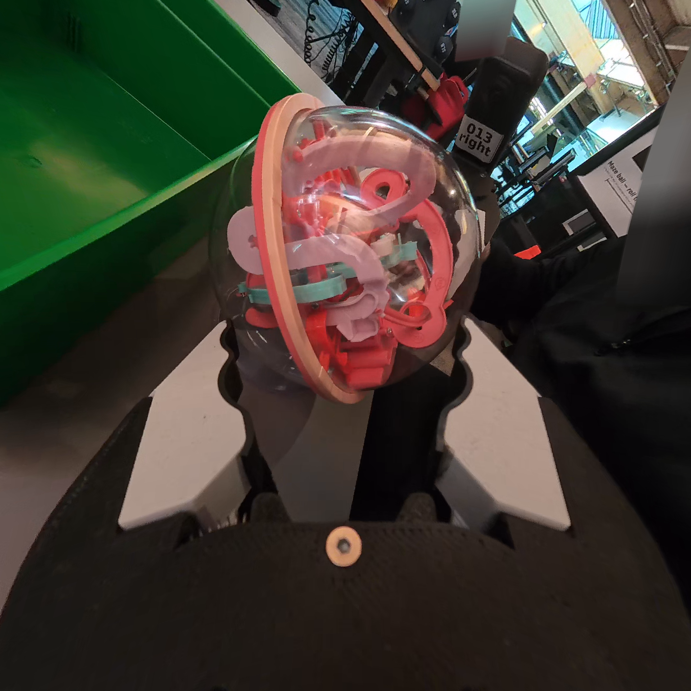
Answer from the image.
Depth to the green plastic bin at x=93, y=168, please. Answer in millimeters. 207 millimeters
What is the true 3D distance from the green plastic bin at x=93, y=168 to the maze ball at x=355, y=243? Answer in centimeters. 22.9 centimeters
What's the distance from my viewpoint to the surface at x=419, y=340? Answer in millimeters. 124 millimeters
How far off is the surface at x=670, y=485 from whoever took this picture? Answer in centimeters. 21.0 centimeters
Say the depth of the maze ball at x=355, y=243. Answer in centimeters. 10.3 centimeters
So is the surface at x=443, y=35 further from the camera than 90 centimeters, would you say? Yes
